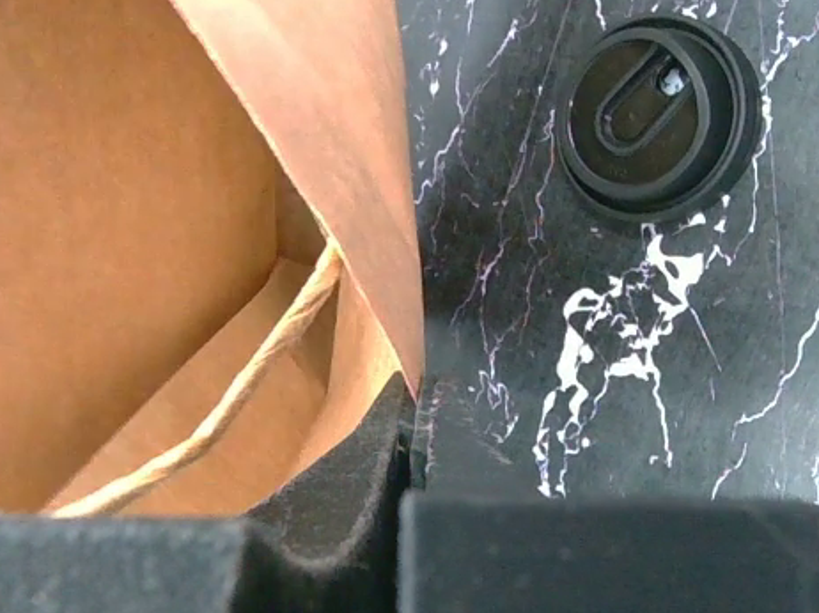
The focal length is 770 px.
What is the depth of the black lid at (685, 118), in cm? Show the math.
Real span: about 7.9 cm
Opposite edges: (568, 118), (759, 118)
Apparent span = 759 - 568 = 191 px
Distance = focal length * real span / apparent span = 770 * 7.9 / 191 = 31.8 cm
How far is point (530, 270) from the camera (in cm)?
39.2
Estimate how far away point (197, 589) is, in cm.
3.1
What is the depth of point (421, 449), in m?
0.101
